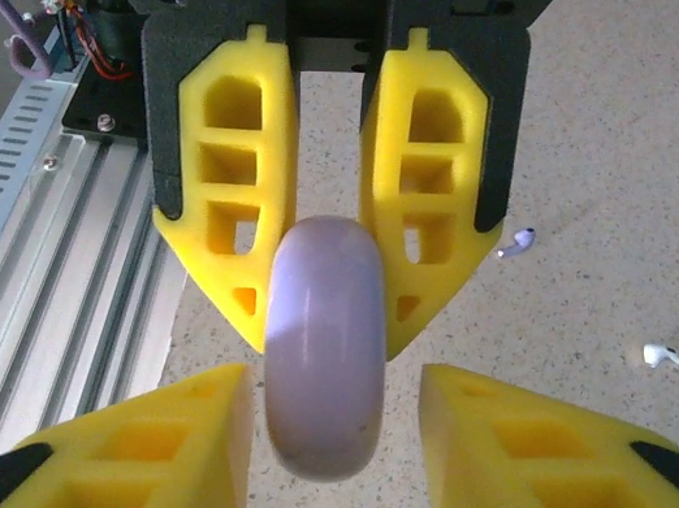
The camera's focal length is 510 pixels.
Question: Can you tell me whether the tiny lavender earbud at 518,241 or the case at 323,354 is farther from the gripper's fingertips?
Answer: the tiny lavender earbud

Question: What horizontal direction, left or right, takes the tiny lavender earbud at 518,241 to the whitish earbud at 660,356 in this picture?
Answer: right

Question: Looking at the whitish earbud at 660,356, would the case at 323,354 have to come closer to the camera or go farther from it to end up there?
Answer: farther

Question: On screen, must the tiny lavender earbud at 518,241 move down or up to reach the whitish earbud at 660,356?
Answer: down

